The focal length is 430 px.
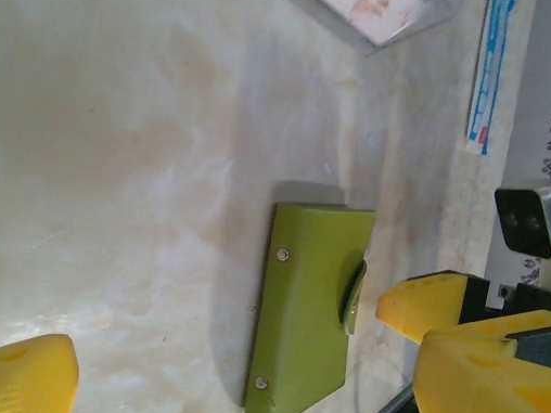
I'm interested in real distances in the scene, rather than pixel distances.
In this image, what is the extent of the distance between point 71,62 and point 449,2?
183 mm

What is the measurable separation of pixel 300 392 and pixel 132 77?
0.168m

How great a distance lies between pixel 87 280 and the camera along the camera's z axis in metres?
0.127

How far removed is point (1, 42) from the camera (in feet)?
0.320

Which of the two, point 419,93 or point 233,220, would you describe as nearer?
point 233,220

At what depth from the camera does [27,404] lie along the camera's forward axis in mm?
72

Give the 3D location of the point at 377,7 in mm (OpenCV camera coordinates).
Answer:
(47, -93, 201)

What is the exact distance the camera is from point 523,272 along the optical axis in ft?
2.216

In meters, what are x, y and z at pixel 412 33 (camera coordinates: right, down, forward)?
(0.072, -0.091, 0.229)

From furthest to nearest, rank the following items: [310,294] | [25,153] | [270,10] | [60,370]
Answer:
[310,294] → [270,10] → [25,153] → [60,370]

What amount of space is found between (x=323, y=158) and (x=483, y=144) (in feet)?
1.091

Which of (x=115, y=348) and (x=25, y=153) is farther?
(x=115, y=348)

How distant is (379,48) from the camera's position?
23.6cm

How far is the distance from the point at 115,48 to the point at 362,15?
12.8 centimetres

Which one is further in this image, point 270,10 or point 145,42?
point 270,10

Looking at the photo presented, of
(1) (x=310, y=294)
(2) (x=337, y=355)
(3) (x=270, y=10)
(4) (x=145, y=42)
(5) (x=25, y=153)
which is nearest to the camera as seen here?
(5) (x=25, y=153)

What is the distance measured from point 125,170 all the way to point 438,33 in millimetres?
288

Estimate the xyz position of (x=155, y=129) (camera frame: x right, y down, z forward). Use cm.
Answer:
(-4.0, -2.5, 13.8)

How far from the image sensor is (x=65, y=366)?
8.7 centimetres

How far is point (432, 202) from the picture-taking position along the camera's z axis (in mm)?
385

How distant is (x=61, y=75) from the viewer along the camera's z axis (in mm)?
110

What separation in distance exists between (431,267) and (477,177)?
150 millimetres

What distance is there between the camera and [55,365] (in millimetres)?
82
